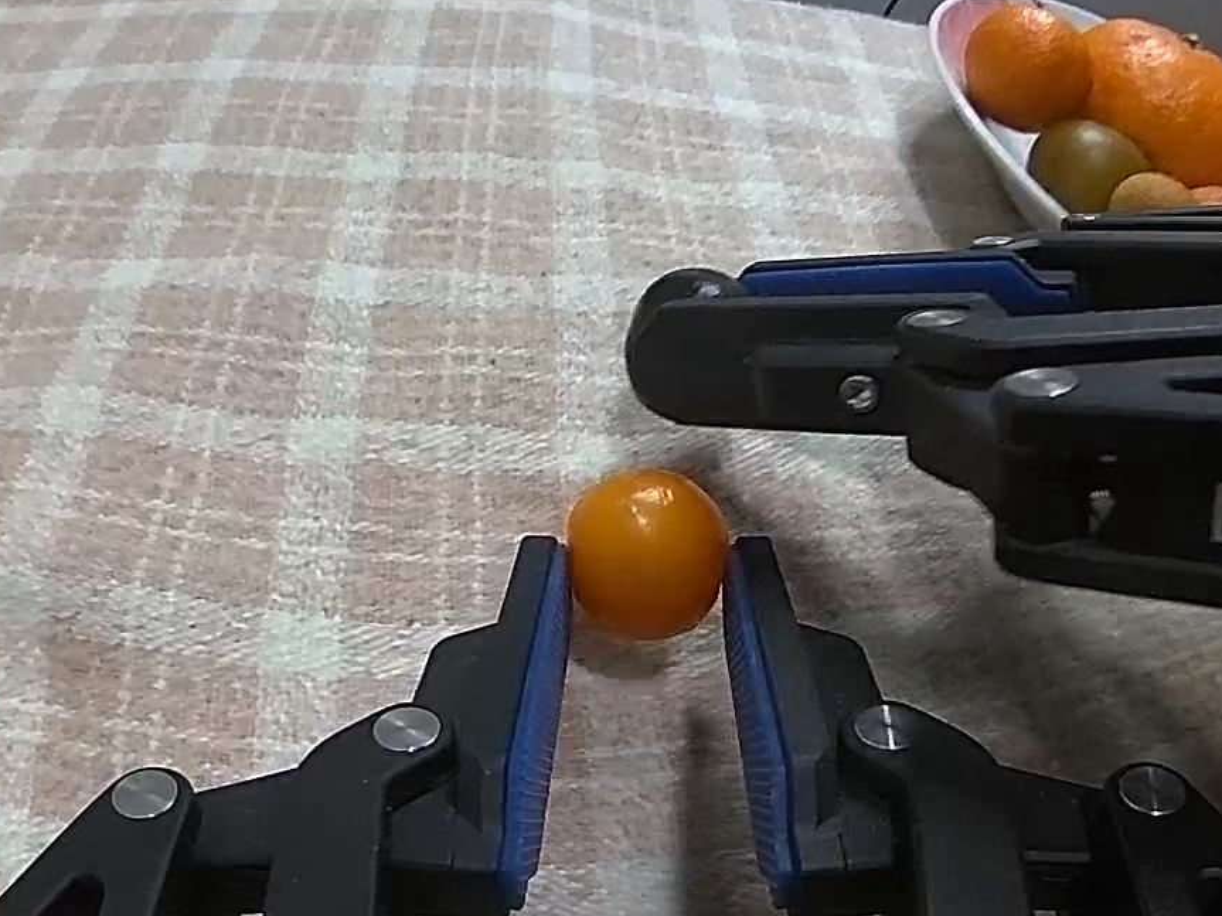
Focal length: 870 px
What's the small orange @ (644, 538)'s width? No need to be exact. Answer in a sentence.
From the image, the width of the small orange @ (644, 538) is estimated at 21 millimetres.

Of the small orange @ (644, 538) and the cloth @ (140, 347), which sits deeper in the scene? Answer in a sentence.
Of the small orange @ (644, 538) and the cloth @ (140, 347), the one farther from the camera is the cloth.

